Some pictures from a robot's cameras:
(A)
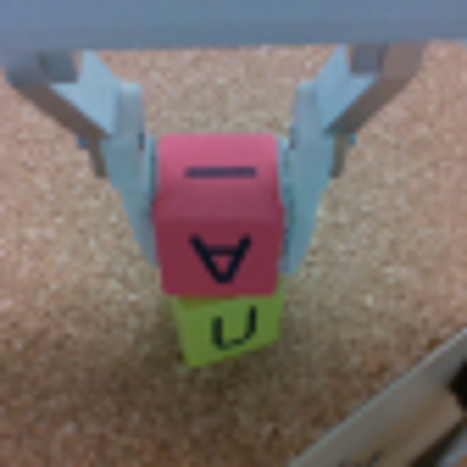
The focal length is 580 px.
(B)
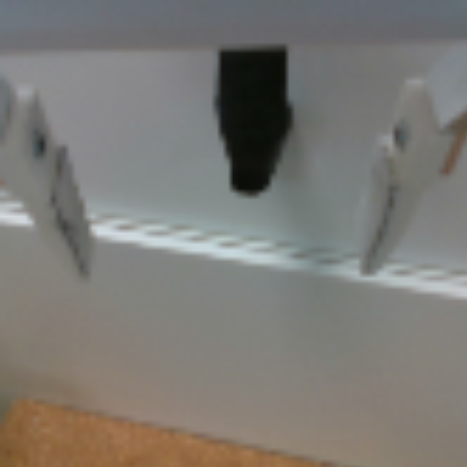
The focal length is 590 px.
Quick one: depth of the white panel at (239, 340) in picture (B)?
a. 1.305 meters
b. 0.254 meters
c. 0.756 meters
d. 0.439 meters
d.

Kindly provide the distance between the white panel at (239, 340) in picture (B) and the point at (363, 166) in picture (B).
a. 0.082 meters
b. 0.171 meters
b.

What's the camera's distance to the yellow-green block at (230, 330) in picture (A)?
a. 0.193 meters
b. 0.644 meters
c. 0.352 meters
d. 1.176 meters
a.

